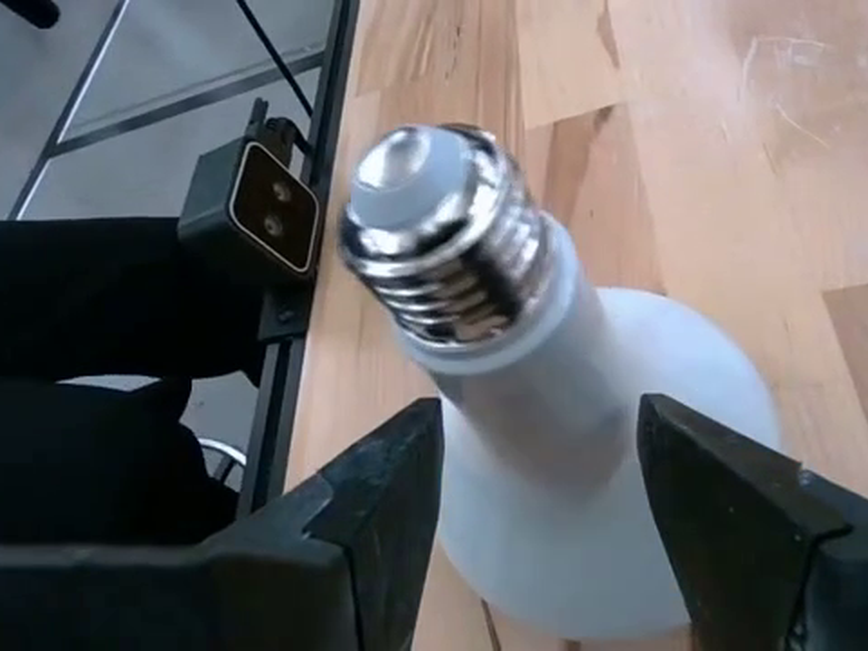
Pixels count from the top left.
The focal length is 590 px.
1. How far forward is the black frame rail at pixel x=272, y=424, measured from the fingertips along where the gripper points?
103 millimetres
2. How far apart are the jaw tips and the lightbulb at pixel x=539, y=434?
4 millimetres
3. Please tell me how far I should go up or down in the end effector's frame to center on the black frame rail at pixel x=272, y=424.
59 millimetres down
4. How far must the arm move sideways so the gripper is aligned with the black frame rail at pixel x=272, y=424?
95 millimetres to the left
